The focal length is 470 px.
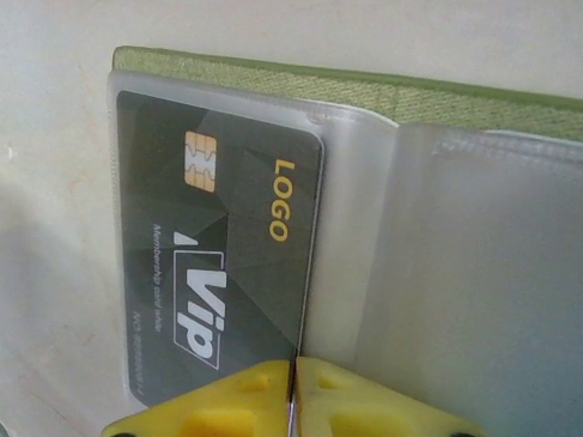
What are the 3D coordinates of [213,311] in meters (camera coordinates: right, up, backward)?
(-0.017, -0.020, -0.103)

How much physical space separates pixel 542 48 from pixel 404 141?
0.024 m

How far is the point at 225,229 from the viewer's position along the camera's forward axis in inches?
3.73

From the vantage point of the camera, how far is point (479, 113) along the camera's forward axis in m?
0.070

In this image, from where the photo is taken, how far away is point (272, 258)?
9.0cm

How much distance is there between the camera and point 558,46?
6.3 centimetres

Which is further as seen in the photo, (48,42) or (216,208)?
(48,42)

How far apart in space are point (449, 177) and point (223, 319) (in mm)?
56

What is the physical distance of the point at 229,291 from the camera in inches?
3.88

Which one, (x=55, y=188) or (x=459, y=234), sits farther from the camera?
(x=55, y=188)

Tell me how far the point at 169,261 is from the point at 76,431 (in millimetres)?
132

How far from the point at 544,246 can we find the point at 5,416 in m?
0.281

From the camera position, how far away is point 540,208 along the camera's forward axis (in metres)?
0.068

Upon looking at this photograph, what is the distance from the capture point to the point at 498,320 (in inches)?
2.98

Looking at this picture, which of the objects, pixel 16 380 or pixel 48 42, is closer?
pixel 48 42

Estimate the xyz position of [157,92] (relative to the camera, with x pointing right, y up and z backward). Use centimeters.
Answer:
(-2.8, 2.6, -9.8)

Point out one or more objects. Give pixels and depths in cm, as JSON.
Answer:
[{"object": "card holder", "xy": [479, 104], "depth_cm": 7.0}, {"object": "black card", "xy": [222, 250], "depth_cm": 9.7}]

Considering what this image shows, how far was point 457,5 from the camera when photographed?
69 millimetres
